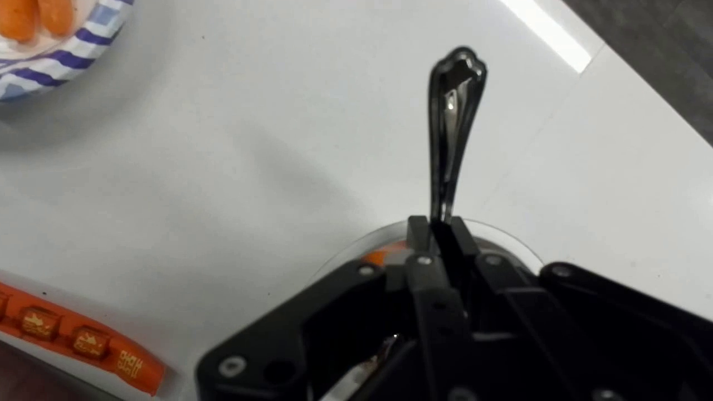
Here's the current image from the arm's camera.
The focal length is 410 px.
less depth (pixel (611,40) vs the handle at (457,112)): the handle at (457,112)
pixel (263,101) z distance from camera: 22.5cm
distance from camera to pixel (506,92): 24.5cm
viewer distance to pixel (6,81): 17.3cm
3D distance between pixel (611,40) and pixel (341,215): 126.0cm
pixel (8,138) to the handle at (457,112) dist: 22.6cm
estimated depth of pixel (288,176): 23.6cm
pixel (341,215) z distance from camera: 24.5cm
